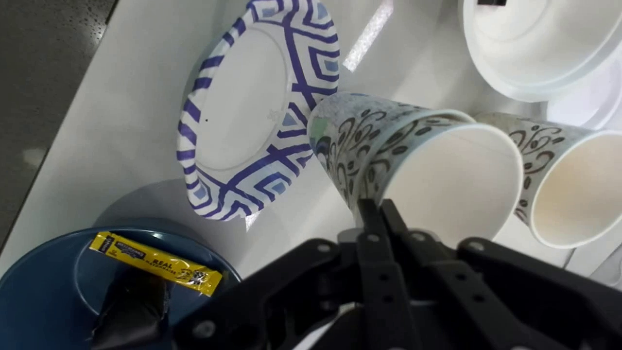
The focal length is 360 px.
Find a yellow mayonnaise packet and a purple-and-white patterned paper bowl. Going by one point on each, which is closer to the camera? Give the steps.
Yellow mayonnaise packet: pixel (156, 265), depth ≈ 30.8 cm
Purple-and-white patterned paper bowl: pixel (242, 107), depth ≈ 27.8 cm
Compare the depths: 27.8 < 30.8
Closer: purple-and-white patterned paper bowl
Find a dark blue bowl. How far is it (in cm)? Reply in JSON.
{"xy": [33, 281], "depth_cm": 26.1}
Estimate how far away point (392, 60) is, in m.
0.29
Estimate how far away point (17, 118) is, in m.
1.05
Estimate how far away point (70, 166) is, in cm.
27.5
